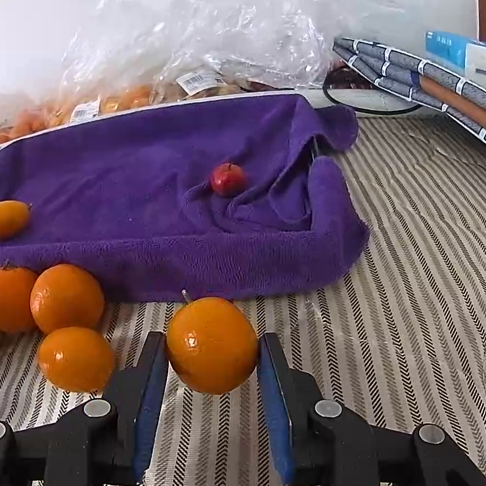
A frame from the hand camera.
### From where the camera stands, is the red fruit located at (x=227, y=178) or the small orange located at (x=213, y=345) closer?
small orange

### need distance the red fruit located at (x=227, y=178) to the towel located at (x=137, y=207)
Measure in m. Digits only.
0.070

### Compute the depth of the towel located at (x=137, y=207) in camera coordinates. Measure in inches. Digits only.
9.9

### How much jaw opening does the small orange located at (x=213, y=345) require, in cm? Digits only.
3.0

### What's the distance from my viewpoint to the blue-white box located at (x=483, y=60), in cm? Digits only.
23.4

